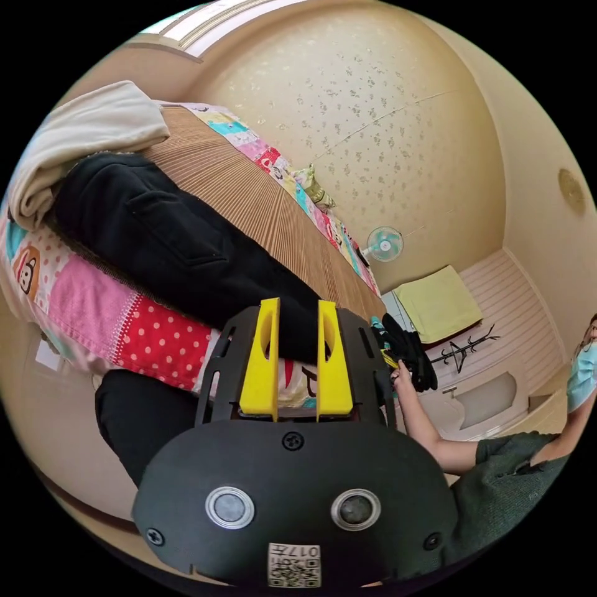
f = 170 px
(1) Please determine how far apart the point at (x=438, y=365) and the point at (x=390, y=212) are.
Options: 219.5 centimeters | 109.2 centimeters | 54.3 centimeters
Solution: 219.5 centimeters
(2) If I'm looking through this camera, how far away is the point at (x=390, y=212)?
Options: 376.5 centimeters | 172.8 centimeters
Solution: 172.8 centimeters
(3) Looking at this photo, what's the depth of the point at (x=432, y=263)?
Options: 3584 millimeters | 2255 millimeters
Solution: 2255 millimeters
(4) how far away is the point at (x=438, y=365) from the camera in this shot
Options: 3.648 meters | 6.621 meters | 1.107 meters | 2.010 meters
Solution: 2.010 meters
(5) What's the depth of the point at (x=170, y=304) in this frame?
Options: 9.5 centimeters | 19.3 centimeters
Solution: 19.3 centimeters
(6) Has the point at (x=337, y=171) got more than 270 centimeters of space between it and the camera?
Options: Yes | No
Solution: No
